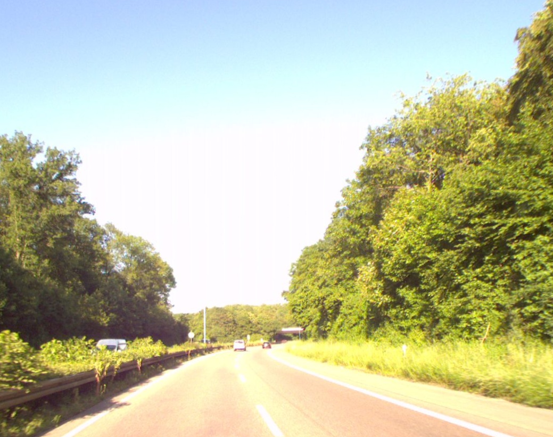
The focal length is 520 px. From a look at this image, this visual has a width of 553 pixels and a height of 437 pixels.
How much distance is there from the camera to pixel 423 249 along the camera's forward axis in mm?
27418

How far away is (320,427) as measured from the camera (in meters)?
8.93

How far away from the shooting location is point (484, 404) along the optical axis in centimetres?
1264

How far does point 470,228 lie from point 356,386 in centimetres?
995

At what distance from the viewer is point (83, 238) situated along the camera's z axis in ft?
203

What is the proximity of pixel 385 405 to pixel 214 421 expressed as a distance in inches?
192

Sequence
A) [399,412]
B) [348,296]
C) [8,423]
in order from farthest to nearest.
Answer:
[348,296], [399,412], [8,423]

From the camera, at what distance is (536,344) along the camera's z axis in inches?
758

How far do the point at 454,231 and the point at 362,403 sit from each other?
13655 mm

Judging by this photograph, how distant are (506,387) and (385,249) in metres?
18.8

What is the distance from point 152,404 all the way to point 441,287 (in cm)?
1793

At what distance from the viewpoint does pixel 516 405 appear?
1256 cm

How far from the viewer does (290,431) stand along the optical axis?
27.7ft

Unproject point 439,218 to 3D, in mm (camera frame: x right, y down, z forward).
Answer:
(7661, 220, 26603)

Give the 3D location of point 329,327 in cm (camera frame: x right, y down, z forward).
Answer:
(588, 1248, 5955)

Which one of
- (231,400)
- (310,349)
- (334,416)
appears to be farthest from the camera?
(310,349)

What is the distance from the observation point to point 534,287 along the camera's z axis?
64.5 ft

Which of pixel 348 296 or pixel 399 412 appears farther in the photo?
pixel 348 296

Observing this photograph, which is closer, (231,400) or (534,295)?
(231,400)

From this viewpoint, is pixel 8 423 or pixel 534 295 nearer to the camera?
pixel 8 423

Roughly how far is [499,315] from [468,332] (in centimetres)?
202

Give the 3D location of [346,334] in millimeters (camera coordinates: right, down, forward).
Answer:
(6577, 10960, 49599)

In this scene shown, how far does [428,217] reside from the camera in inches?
1050
